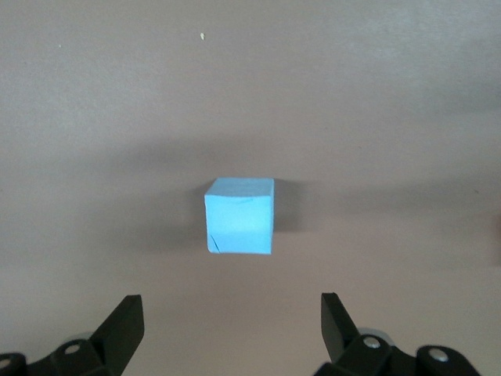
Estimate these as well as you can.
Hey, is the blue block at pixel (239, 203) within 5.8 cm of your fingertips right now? no
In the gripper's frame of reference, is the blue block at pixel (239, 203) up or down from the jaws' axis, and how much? up: 3.5 cm
